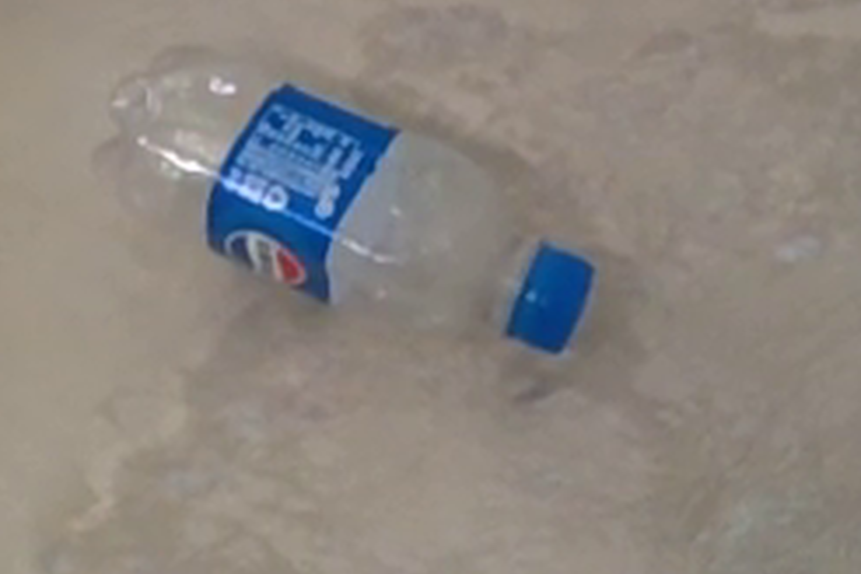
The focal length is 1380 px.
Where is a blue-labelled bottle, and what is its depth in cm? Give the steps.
Position in the image: (337, 204)
Opposite edges: (113, 105), (585, 309)
Span in the image = √((585 - 113)² + (309 - 105)²) = 514 px
Actual span ≈ 15.8 cm
Distance from the camera = focal length · actual span / span in the image = 1380 · 15.8 / 514 = 42.4 cm
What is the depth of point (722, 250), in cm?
45.2
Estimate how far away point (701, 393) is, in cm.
41.8
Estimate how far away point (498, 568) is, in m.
0.39
